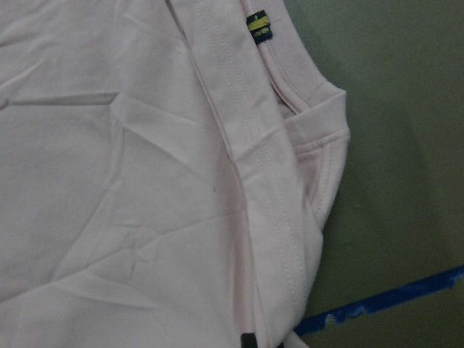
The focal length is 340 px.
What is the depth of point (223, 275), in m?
0.197
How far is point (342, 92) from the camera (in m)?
0.188
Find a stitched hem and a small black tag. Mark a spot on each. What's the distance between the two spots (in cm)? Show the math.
Stitched hem: at (254, 182), depth ≈ 18.3 cm
Small black tag: at (257, 25), depth ≈ 19.7 cm
Gap in the image plane ≈ 9.2 cm
Depth gap = 19.7 - 18.3 = 1.4 cm
Straight-line distance = √(gap in the image plane² + depth gap²) = √(9.2² + 1.4²) = 9.3 cm
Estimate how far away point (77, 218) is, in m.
0.219
